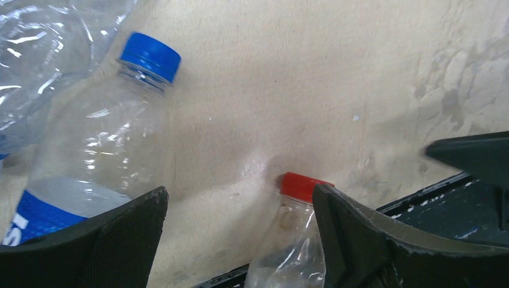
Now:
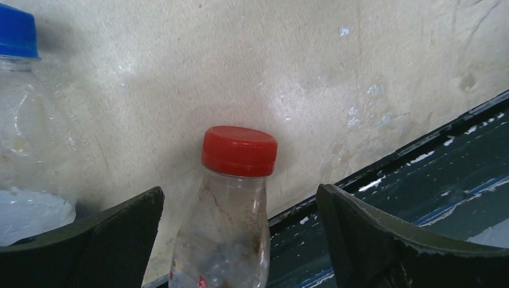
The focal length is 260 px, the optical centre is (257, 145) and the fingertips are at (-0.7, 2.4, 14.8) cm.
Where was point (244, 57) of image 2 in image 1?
[293, 120]
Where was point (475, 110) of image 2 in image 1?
[426, 190]
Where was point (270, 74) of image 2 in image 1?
[307, 134]
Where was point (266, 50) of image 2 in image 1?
[307, 118]
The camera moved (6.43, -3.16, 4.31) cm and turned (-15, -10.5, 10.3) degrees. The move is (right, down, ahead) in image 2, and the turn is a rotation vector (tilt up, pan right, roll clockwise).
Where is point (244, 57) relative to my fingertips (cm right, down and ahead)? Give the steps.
In image 1: (293, 120)
Lens distortion: small
With the camera's turn undone = (293, 120) rotated by (15, 10.5, -10.3) degrees = (335, 34)
Parallax in x = 335 - 244 = 91 px
Pixels from centre = 335 - 257 = 78 px
Depth = (focal length * move right - pixels from centre * move ahead) / parallax = (260 * 6.43 - 78 * 4.31) / 91 = (1671.8 - 336.18) / 91 = 1335.62 / 91 = 14.7 cm
Right of the camera = (x - centre x) * depth / focal length = (244 - 257) * 14.7 / 260 = -0.7 cm
Down from the camera = (y - centre y) * depth / focal length = (57 - 145) * 14.7 / 260 = -5.0 cm
From the fingertips = (right, down, depth) - fingertips = (-0.7, -5.0, 14.7) - (-0.7, 2.4, 14.8) = (0.0, -7.4, -0.1) cm
Between the fingers? no
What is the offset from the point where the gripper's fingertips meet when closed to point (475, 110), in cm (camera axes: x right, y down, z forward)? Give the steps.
In image 1: (426, 190)
Lens distortion: small
With the camera's turn undone = (426, 190) rotated by (15, 10.5, -10.3) degrees = (505, 82)
Parallax in x = 505 - 475 = 30 px
Pixels from centre = 505 - 257 = 248 px
Depth = (focal length * move right - pixels from centre * move ahead) / parallax = (260 * 6.43 - 248 * 4.31) / 30 = (1671.8 - 1068.88) / 30 = 602.92 / 30 = 20.1 cm
Right of the camera: about 17.1 cm
Down from the camera: about -2.7 cm
From the fingertips = (right, down, depth) - fingertips = (17.1, -2.7, 20.1) - (-0.7, 2.4, 14.8) = (17.8, -5.1, 5.3) cm
Between the fingers? no
